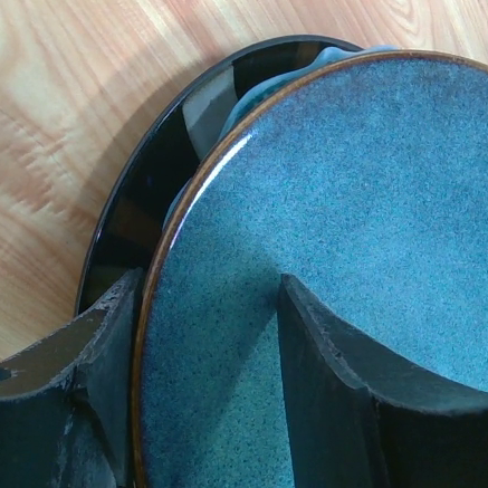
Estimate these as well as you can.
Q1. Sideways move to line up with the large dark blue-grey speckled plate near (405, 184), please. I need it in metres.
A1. Probably 0.064 m right.

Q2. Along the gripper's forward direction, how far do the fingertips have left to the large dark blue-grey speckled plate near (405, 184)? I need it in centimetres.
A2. Estimated 3.2 cm.

